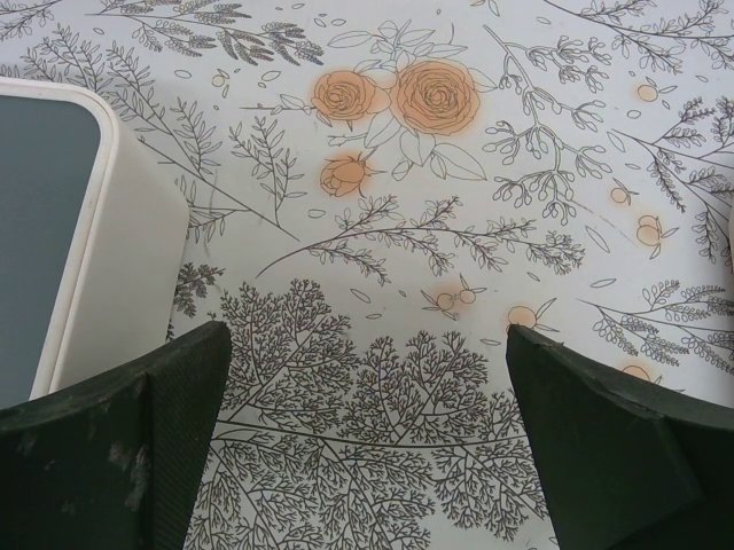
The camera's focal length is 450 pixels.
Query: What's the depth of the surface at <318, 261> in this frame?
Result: About 18.1 centimeters.
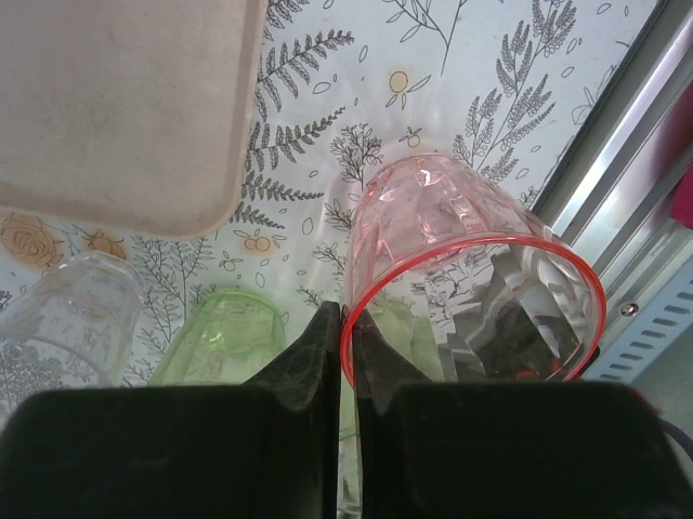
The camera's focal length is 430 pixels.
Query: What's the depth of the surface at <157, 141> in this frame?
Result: About 19.0 centimeters.
